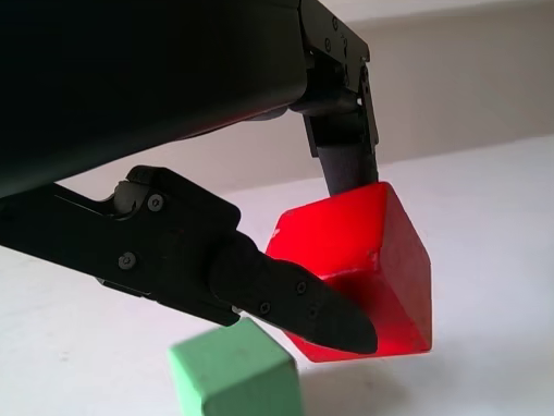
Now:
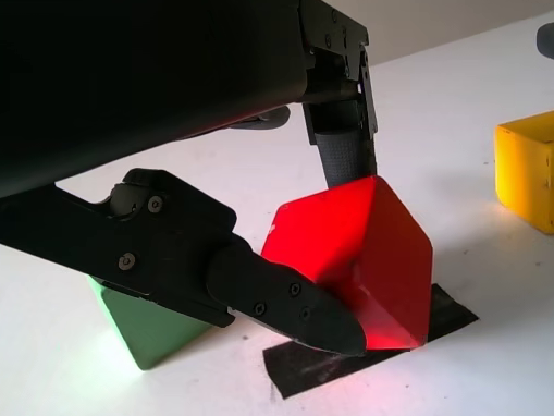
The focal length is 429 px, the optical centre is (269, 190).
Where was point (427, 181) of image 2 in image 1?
[499, 305]
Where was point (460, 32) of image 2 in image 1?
[513, 135]
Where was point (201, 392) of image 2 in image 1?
out of view
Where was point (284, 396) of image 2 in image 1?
out of view
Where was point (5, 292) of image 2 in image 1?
[69, 364]
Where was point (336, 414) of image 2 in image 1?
out of view
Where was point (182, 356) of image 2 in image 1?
out of view
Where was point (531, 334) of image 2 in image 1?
out of view
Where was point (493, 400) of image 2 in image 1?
out of view
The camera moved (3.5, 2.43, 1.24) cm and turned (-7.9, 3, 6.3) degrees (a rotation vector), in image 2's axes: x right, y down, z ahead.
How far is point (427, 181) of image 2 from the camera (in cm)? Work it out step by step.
Same point in image 1: (499, 305)
Lens distortion: small
Corrected for the turn = (499, 305) rotated by (7.9, -3, -6.3) degrees = (474, 218)
Parallax in x = 474 - 427 = 47 px
Pixels from centre = 474 - 269 = 205 px
Depth = (focal length * move right - pixels from centre * move ahead) / parallax = (429 * 3.5 - 205 * 1.24) / 47 = (1501.5 - 254.2) / 47 = 1247.3 / 47 = 26.5 cm
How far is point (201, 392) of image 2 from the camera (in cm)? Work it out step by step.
Same point in image 1: out of view, so can't triangulate
Depth ~ 16.8 cm
